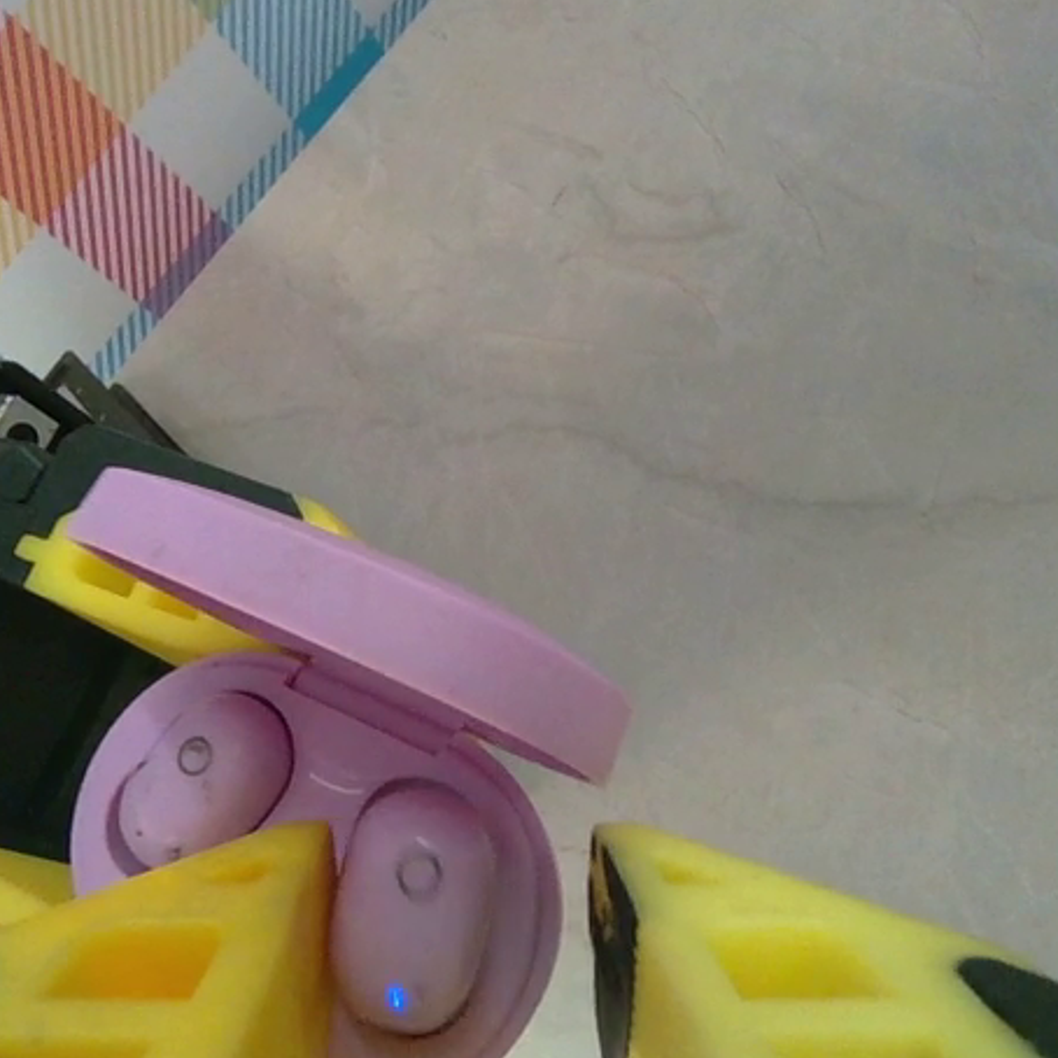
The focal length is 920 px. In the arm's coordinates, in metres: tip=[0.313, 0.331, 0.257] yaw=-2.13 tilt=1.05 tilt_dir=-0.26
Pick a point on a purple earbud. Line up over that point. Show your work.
Purple earbud: pixel (408, 928)
Spot straight below the gripper: (462, 870)
Gap right in the image ≈ -0.002 m
Gap up in the image ≈ -0.006 m
Image right, in the arm's axes = (cos(yaw), sin(yaw)) = (cos(-2.13), sin(-2.13)) = (-0.531, -0.848)
Image up, in the arm's axes = (-sin(yaw), cos(yaw)) = (0.848, -0.531)
Move = gap right × image right + gap up × image up = -0.002 × (-0.531, -0.848) + (-0.006) × (0.848, -0.531) = (-0.004, 0.005) m
Target = tip + move = (0.313, 0.331) + (-0.004, 0.005) = (0.309, 0.336) m
Distance to move = √((-0.004)² + 0.005²) = 0.006 m
Lined up before moving (within 0.02 m)? 0.006 < 0.02, so yes
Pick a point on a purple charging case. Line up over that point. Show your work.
Purple charging case: pixel (399, 672)
Spot straight below the gripper: (462, 870)
Gap right in the image ≈ 0.010 m (as if seen from straight overhead; perspective puts the point's pixel left of the landing spot)
Gap up in the image ≈ 0.010 m
Image right, in the arm's axes = (cos(yaw), sin(yaw)) = (cos(-2.13), sin(-2.13)) = (-0.531, -0.848)
Image up, in the arm's axes = (-sin(yaw), cos(yaw)) = (0.848, -0.531)
Move = gap right × image right + gap up × image up = 0.010 × (-0.531, -0.848) + 0.010 × (0.848, -0.531) = (0.003, -0.014) m
Target = tip + move = (0.313, 0.331) + (0.003, -0.014) = (0.316, 0.317) m
Distance to move = √(0.003² + (-0.014)²) = 0.014 m
Lined up before moving (within 0.02 m)? 0.014 < 0.02, so yes
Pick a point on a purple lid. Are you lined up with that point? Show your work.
Purple lid: pixel (378, 625)
Spot straight below the gripper: (462, 870)
Gap right in the image ≈ 0.010 m (as if seen from straight overhead; perspective puts the point's pixel left of the landing spot)
Gap up in the image ≈ 0.013 m
Image right, in the arm's axes = (cos(yaw), sin(yaw)) = (cos(-2.13), sin(-2.13)) = (-0.531, -0.848)
Image up, in the arm's axes = (-sin(yaw), cos(yaw)) = (0.848, -0.531)
Move = gap right × image right + gap up × image up = 0.010 × (-0.531, -0.848) + 0.013 × (0.848, -0.531) = (0.006, -0.015) m
Target = tip + move = (0.313, 0.331) + (0.006, -0.015) = (0.319, 0.316) m
Distance to move = √(0.006² + (-0.015)²) = 0.016 m
Lined up (within 0.02 m)? 0.016 < 0.02, so yes
